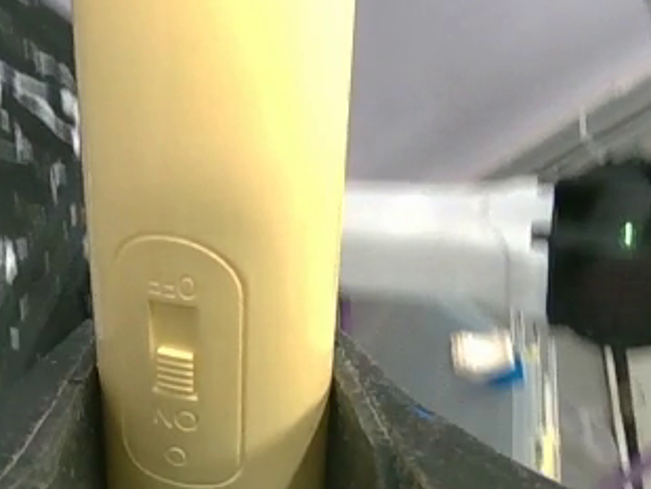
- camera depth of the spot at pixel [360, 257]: 47.9 cm.
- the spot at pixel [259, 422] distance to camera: 10.3 cm.
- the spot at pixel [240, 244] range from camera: 9.3 cm.
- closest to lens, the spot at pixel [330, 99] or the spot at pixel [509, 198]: The spot at pixel [330, 99].
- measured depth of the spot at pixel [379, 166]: 83.6 cm.
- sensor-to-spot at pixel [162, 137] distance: 8.7 cm.
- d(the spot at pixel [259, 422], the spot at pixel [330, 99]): 4.1 cm.
